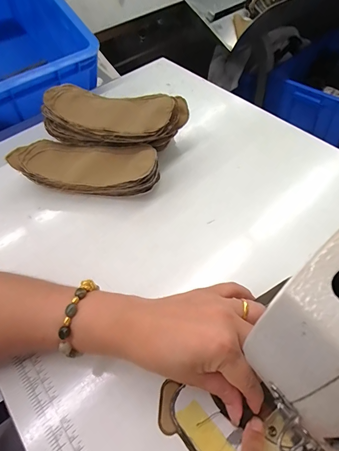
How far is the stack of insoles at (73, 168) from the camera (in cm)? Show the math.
Edges: (7, 163), (159, 171)
Actual size: about 22.0 cm
Size in pixels = sqrt((159 - 7)^2 + (171 - 163)^2) = 152 px
Focal length: about 290 px
Distance = focal length * actual size / size in pixels = 290 * 22.0 / 152 = 42.0 cm
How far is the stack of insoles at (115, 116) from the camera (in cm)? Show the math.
Edges: (42, 106), (187, 121)
Actual size: about 22.8 cm
Size in pixels = sqrt((187 - 42)^2 + (121 - 106)^2) = 146 px
Distance = focal length * actual size / size in pixels = 290 * 22.8 / 146 = 45.3 cm
